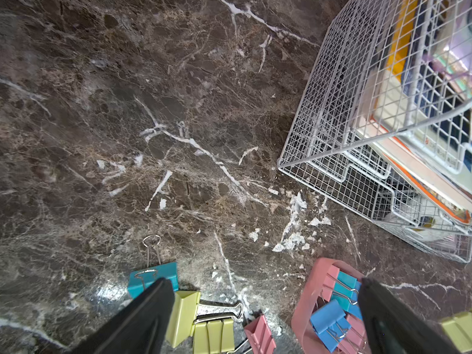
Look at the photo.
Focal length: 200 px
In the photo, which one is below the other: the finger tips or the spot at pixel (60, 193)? the finger tips
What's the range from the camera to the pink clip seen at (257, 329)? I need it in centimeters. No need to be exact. 27
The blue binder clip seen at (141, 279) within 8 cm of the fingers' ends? no
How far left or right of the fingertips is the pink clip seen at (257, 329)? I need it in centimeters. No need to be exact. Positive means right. -1
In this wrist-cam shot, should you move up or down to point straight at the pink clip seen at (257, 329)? down
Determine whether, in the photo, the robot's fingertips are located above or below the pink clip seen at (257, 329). above
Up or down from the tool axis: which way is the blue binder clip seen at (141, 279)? down
